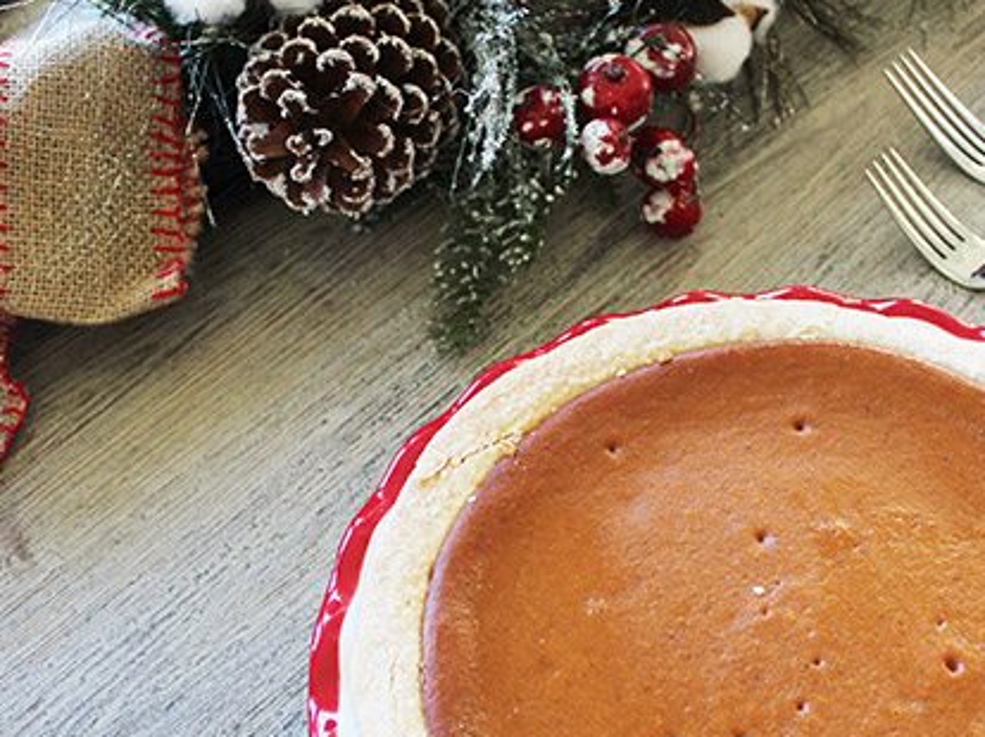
Measured across, the red berry cluster at (626, 124) comes to 56 millimeters.
